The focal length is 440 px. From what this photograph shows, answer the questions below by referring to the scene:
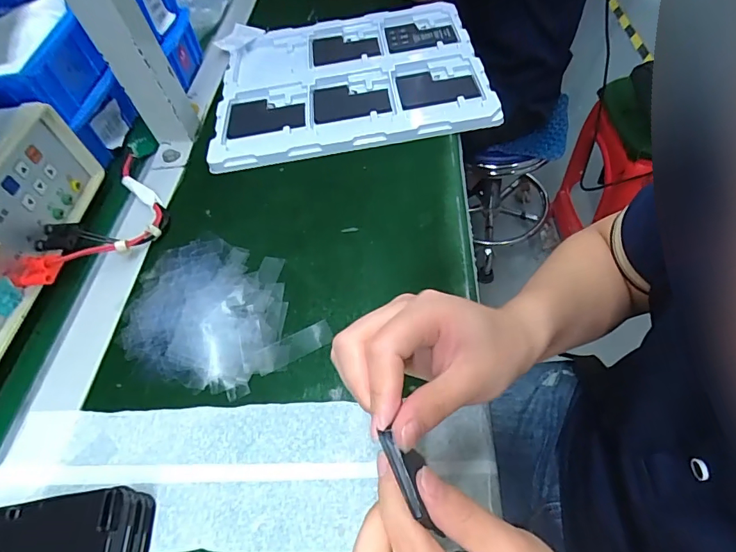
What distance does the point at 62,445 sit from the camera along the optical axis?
33.5 centimetres

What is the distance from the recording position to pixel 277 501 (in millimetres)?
289

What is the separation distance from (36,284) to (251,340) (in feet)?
0.634

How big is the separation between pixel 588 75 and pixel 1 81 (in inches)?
39.62

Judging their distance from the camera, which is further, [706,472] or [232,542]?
[232,542]

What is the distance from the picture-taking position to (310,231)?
424 millimetres

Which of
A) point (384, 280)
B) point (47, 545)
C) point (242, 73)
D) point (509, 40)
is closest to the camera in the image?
point (47, 545)

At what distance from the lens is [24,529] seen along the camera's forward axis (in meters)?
0.275

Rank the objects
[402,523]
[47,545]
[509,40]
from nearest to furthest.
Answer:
[402,523], [47,545], [509,40]

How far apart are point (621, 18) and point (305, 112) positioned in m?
1.898

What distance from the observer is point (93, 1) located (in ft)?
1.305

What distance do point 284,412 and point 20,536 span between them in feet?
0.516

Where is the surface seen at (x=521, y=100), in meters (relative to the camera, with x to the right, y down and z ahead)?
(0.304, -0.347, 0.851)

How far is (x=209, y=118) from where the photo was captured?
21.23 inches

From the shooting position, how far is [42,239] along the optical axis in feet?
1.380

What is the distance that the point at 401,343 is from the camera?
206 millimetres

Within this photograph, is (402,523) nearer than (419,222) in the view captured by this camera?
Yes

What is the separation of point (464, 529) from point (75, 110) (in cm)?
51.6

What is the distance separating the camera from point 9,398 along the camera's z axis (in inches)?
15.23

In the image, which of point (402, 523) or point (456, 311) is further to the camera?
point (456, 311)

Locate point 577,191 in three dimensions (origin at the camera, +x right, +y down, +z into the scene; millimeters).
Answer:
(628, -253, 1276)

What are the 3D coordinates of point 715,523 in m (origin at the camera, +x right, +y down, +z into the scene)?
(0.180, 0.128, 0.216)

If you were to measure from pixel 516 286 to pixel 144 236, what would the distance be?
979 millimetres
